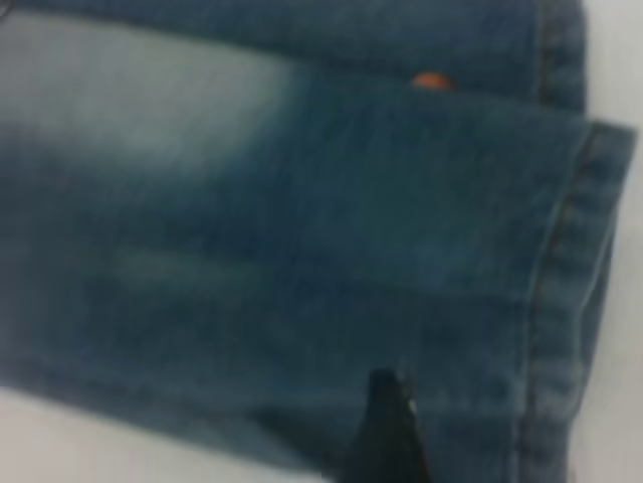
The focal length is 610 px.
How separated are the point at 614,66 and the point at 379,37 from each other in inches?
3.60

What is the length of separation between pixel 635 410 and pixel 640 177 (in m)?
0.085

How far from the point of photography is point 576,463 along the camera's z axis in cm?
22.0

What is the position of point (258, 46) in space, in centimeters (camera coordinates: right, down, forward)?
(-2.4, -8.4, 25.9)

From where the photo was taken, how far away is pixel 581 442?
8.69 inches

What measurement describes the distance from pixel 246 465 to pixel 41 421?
0.085 meters

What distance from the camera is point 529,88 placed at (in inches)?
9.58

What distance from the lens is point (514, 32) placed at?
0.247 m

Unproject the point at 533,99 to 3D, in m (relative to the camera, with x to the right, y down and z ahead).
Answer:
(0.086, -0.058, 0.242)

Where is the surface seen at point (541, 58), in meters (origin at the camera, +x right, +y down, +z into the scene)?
(0.089, -0.074, 0.244)

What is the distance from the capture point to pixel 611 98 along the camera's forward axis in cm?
23.7

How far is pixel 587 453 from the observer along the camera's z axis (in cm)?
22.0

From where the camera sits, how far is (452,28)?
25.1 cm

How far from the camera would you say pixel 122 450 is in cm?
24.0

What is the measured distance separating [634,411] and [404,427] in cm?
16.0

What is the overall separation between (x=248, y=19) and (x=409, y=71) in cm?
7.2

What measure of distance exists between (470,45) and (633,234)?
0.097 m

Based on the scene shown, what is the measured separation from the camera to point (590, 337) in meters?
0.222
